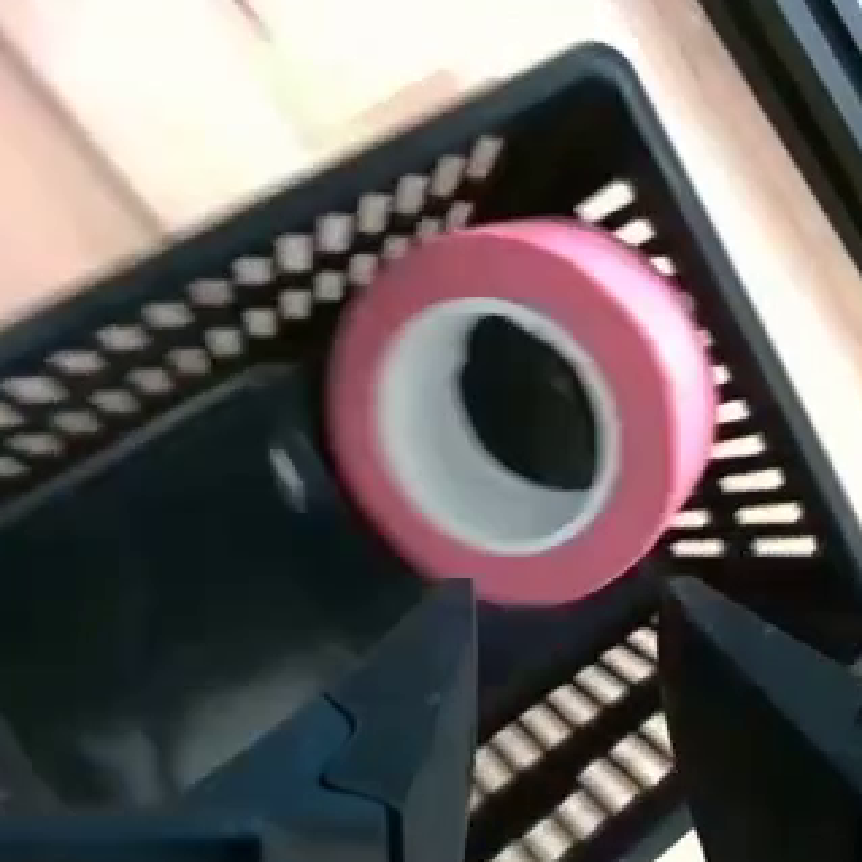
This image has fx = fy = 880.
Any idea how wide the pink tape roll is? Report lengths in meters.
0.065 m.

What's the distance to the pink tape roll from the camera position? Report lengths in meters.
0.143 m.

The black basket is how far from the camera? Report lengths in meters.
0.157 m.

